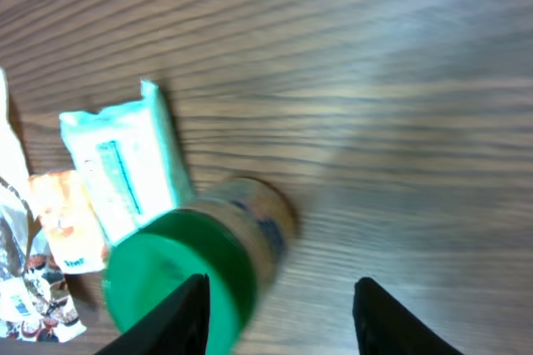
> Give me the fingertip distance to the packet at (119, 140). Round it. Reply in plain English.
From the fingertips, the distance to the packet at (119, 140) comes to 0.15 m.
